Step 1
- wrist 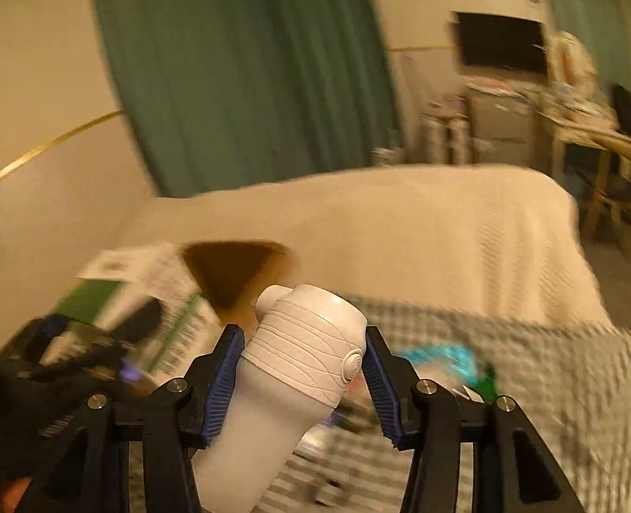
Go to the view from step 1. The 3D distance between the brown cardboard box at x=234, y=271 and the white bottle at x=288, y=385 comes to 15.7 inches.
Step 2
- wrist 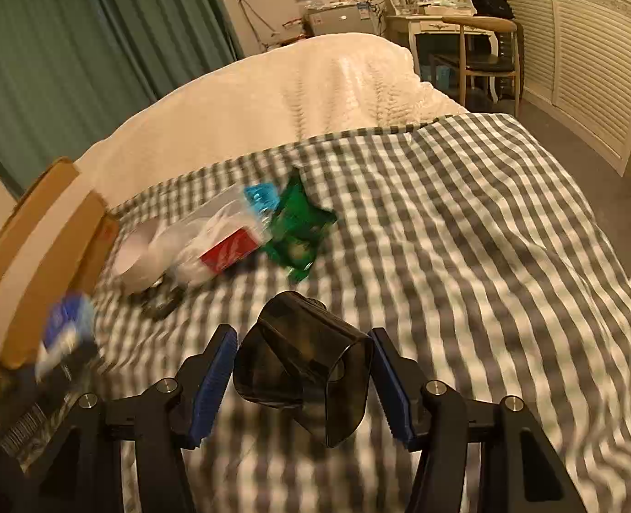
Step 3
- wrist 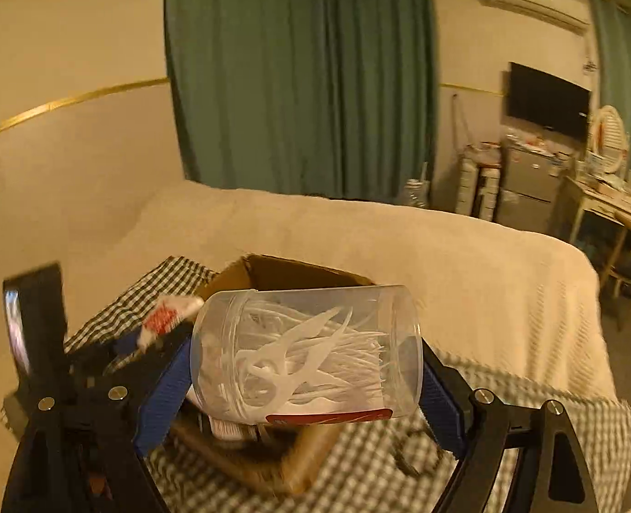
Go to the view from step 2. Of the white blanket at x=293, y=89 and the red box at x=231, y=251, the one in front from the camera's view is the red box.
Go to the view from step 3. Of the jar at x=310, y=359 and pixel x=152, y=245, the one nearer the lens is the jar at x=310, y=359.
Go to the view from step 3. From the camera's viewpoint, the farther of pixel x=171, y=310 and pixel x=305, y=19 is pixel x=305, y=19.
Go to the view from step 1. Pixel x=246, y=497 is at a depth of 3.0 inches.
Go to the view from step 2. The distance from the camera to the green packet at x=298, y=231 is 8.8 inches.
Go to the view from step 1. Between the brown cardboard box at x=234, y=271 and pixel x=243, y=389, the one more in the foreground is pixel x=243, y=389.
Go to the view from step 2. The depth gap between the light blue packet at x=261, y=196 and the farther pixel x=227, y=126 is 3.6 inches.
